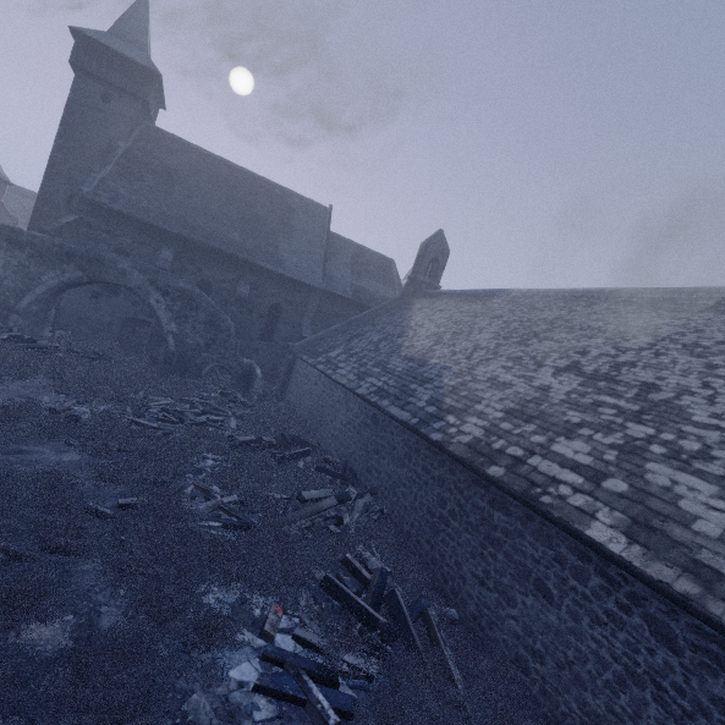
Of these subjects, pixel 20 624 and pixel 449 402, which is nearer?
pixel 20 624

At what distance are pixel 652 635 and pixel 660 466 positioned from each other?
251 cm

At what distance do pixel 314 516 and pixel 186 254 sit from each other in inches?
743

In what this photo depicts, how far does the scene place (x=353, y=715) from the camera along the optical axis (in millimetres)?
4752

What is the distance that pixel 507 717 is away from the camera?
207 inches

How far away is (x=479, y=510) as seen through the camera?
765cm

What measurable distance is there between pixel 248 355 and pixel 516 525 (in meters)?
20.3

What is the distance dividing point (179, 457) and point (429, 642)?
720 centimetres

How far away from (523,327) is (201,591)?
1204 centimetres

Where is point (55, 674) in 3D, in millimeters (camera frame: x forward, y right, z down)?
(3910, -3047, 3099)

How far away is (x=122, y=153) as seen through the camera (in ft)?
72.8

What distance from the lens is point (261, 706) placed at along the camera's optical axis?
4.55 m

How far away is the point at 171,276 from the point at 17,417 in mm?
10746

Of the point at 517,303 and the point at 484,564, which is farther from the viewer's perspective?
the point at 517,303

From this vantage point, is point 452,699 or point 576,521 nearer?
point 452,699

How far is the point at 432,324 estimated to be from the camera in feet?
57.6

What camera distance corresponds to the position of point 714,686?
415 centimetres

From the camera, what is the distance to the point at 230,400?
17.2m

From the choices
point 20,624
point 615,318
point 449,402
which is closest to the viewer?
point 20,624

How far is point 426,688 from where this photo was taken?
206 inches

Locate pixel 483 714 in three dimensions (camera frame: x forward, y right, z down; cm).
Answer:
(502, 156, 454)

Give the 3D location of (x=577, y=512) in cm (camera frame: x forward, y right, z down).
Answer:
(594, 329, 230)

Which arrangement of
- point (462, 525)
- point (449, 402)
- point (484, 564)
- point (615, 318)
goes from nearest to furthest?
point (484, 564) < point (462, 525) < point (449, 402) < point (615, 318)
